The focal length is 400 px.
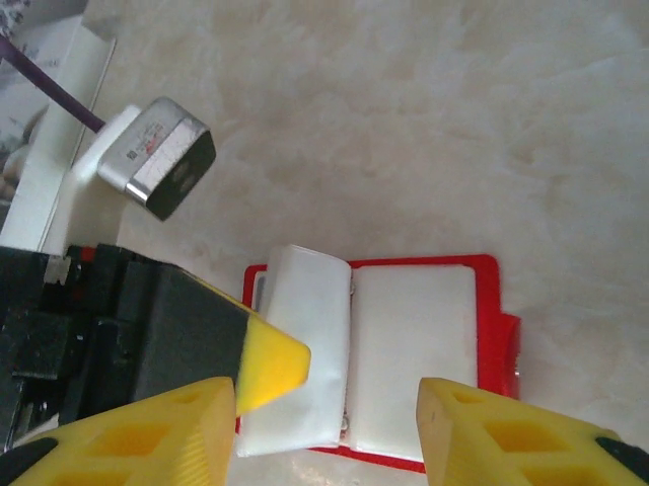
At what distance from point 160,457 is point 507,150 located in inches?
8.32

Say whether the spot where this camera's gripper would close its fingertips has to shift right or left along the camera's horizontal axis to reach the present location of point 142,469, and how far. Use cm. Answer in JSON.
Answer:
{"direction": "left", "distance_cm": 2.6}

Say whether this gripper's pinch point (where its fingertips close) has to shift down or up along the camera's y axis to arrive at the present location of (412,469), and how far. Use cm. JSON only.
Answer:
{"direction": "down", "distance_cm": 7.3}

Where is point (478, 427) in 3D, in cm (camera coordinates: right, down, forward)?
(2.6, 3.1, 6.7)

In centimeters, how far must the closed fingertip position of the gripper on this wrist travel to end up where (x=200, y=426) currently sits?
3.3

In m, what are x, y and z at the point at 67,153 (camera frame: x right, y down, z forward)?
(-0.277, -0.101, 0.425)

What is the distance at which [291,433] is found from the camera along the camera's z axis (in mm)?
184

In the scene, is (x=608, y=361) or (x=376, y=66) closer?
(x=608, y=361)

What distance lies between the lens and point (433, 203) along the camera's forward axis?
0.224 meters

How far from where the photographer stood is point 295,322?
198 mm

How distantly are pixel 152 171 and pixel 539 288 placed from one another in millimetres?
180

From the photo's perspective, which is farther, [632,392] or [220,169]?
[220,169]

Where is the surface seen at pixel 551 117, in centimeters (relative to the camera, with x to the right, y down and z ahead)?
(11.7, -6.7, 20.4)

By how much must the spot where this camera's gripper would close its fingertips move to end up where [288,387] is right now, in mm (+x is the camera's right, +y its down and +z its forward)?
(-15, 19, 61)

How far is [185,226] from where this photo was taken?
0.319 m

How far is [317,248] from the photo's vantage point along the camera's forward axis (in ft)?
0.830

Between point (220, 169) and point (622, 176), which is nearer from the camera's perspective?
point (622, 176)

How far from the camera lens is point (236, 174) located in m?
0.305

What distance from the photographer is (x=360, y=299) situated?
22.1 centimetres

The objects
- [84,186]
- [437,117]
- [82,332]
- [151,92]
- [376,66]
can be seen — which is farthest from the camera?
[151,92]

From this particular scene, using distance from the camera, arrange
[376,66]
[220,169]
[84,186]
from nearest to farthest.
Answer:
[84,186] < [376,66] < [220,169]

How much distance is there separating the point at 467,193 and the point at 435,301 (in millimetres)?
61

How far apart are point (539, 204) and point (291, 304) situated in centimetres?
13.3

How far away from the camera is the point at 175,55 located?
384mm

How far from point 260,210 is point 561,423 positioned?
240 mm

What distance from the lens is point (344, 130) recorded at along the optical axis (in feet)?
0.871

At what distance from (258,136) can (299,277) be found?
14.5cm
